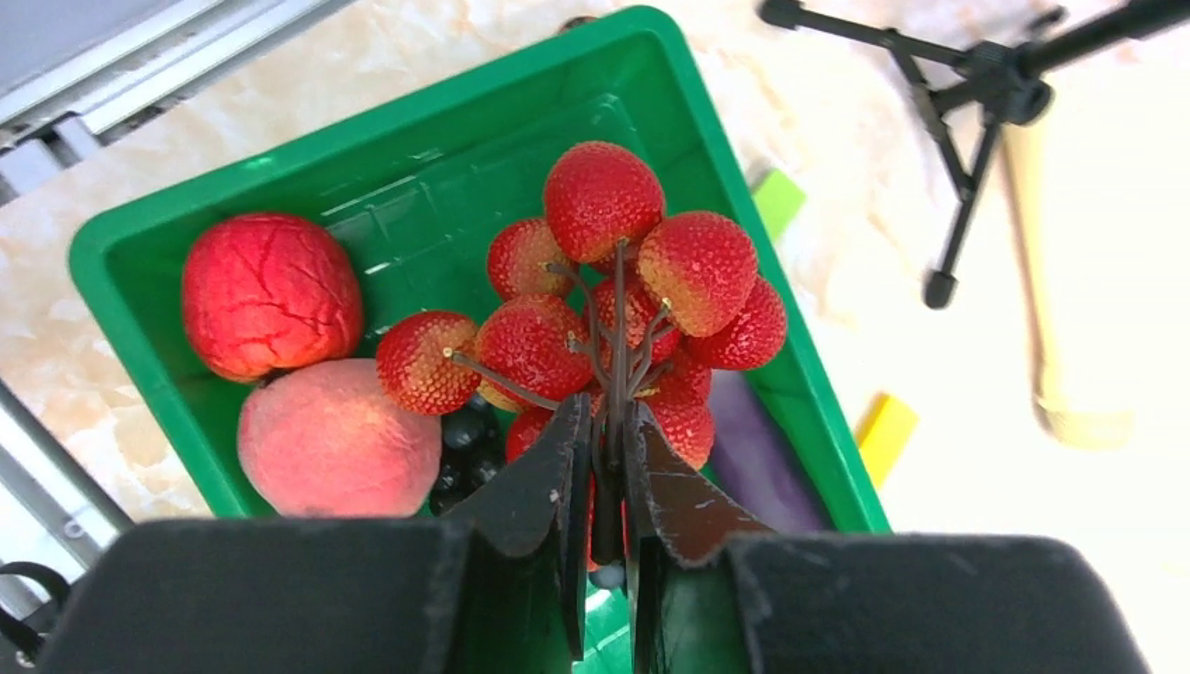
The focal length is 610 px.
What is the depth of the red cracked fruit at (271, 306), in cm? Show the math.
Real size ≈ 5.9 cm
Opposite edges: (248, 215), (287, 369)
Size in pixels = √((287 − 248)² + (369 − 215)²) = 159 px
Depth = focal length × real size ÷ size in pixels = 610 × 5.9 ÷ 159 = 22.6 cm
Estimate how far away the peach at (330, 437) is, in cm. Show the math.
Real size ≈ 7.1 cm
Opposite edges: (239, 437), (439, 437)
Size in pixels = 439 − 239 = 200 px
Depth = focal length × real size ÷ size in pixels = 610 × 7.1 ÷ 200 = 21.7 cm
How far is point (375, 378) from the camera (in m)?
0.23
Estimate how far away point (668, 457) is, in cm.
10.5
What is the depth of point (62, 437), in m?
0.26
